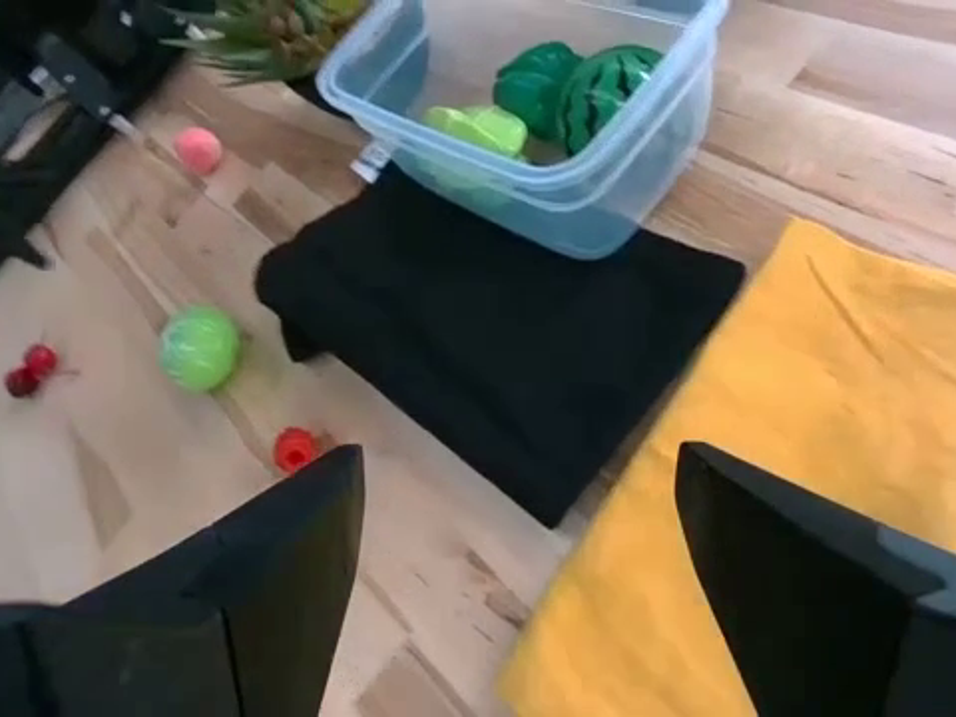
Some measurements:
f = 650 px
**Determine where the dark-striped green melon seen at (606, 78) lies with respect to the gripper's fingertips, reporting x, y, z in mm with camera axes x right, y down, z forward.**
51, -142, 173

